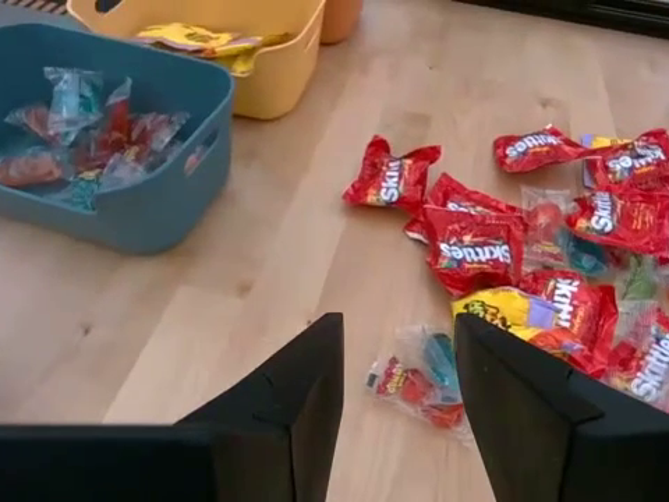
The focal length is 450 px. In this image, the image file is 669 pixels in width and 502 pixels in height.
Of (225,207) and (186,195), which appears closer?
(186,195)

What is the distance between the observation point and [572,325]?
267 mm

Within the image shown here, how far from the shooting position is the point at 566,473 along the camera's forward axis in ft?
0.195

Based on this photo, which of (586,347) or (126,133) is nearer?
(586,347)

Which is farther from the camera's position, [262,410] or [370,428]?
[370,428]

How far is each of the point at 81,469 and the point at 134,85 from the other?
15.52 inches

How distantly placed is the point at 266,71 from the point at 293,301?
0.200 meters

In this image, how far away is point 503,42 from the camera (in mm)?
551

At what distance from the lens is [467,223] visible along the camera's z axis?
0.323 metres

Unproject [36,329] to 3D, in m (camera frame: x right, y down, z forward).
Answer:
(-0.184, 0.049, 0.290)

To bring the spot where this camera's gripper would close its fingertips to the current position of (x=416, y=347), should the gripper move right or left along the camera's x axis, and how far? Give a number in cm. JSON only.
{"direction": "right", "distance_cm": 3.5}

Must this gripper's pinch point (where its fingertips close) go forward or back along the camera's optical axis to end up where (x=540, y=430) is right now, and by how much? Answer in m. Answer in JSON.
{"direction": "back", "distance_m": 0.042}

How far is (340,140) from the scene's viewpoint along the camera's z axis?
41.8 cm

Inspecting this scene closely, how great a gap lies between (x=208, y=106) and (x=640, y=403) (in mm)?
358

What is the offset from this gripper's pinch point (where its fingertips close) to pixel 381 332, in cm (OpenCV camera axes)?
(1.3, 3.3, 18.4)

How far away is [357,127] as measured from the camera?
0.429 metres

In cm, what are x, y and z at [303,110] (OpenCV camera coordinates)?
(-3.0, -13.6, 44.4)

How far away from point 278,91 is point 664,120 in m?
0.406

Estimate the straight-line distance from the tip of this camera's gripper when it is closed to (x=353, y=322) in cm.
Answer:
19.1

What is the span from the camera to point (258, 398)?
0.216ft

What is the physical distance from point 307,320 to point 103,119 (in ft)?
0.733

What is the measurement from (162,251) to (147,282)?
2.7 cm

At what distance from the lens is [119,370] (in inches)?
10.80

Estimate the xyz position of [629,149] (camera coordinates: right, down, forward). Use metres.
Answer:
(0.256, -0.088, 0.374)

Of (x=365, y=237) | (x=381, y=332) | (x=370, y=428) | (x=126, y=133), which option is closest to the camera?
(x=370, y=428)

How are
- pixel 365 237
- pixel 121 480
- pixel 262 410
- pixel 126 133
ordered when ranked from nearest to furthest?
1. pixel 121 480
2. pixel 262 410
3. pixel 365 237
4. pixel 126 133

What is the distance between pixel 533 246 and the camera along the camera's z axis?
0.324m
